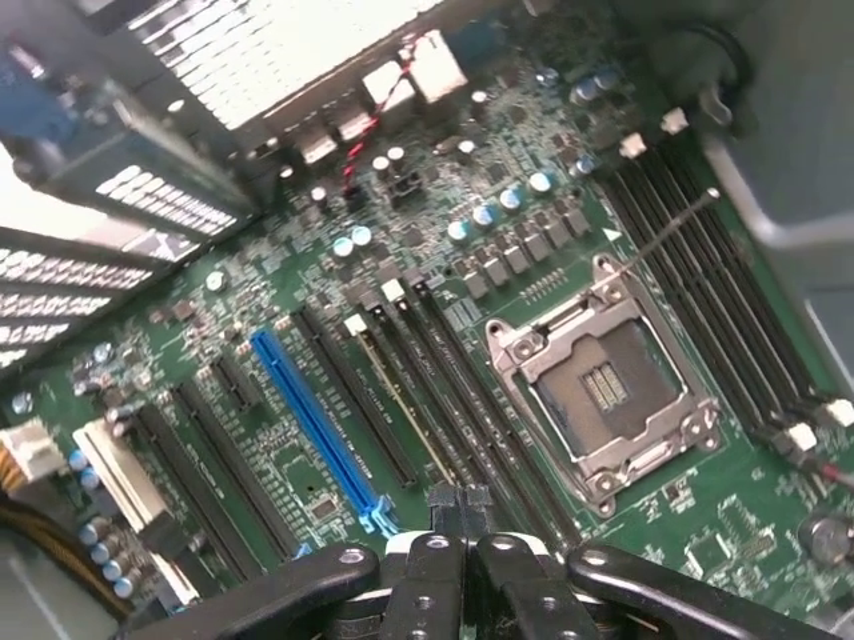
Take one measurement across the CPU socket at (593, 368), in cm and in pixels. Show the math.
Actual size ≈ 8.4 cm
Endpoints: (557, 309), (654, 468)
Apparent size = √((654 − 557)² + (468 − 309)²) = 186 px
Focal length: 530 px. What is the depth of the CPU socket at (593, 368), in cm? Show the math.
Depth = focal length × actual size / apparent size = 530 × 8.4 / 186 = 23.9 cm
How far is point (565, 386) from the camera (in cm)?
23.2
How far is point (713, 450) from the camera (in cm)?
23.6
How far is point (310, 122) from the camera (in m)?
0.213
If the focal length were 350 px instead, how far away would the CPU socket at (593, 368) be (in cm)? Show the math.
Depth = focal length × actual size / apparent size = 350 × 8.4 / 186 = 15.8 cm
